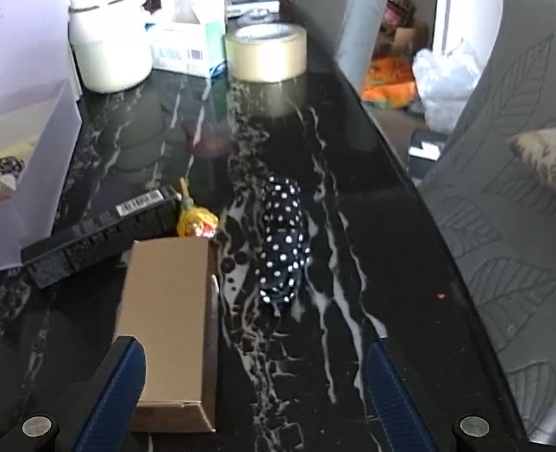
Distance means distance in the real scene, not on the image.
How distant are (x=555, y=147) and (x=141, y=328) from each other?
31.1 cm

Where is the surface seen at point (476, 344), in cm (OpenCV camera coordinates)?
(11.5, 6.7, 20.9)

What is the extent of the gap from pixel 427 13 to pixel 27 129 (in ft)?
6.841

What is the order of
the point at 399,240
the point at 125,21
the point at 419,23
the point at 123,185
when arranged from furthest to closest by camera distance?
the point at 419,23 → the point at 125,21 → the point at 123,185 → the point at 399,240

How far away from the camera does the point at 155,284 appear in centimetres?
20.1

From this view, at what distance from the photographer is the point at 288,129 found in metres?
0.387

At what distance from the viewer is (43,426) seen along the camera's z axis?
0.067 m

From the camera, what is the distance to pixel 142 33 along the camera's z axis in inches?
18.03

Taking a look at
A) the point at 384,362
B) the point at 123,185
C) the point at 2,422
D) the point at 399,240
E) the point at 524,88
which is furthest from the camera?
the point at 524,88

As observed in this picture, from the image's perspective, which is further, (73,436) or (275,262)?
(275,262)

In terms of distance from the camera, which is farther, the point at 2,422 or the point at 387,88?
the point at 387,88

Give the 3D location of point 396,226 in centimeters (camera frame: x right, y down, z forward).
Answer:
(8.4, 0.0, 28.3)

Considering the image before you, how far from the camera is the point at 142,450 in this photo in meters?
0.170

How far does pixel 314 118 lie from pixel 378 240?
177 millimetres

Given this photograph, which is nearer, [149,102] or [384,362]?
[384,362]

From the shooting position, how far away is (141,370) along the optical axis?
0.111 m

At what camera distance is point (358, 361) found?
0.207 metres

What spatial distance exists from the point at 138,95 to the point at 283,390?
1.331 feet

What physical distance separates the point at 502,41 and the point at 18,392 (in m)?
0.557

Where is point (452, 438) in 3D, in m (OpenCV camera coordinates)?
(0.037, 0.044, 0.072)

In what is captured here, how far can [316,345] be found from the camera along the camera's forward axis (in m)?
0.215

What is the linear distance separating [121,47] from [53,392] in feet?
1.336

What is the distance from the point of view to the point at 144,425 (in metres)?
0.166
